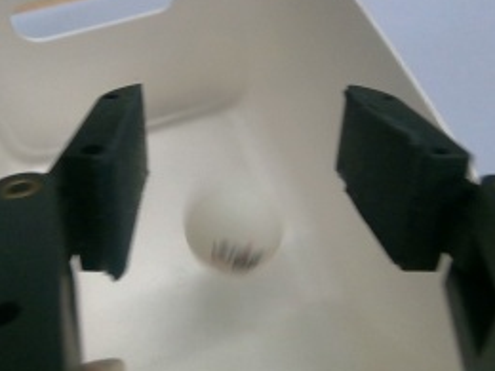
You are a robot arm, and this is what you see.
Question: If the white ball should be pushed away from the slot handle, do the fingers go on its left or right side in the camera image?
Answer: left

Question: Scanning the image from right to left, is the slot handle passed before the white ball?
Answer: no

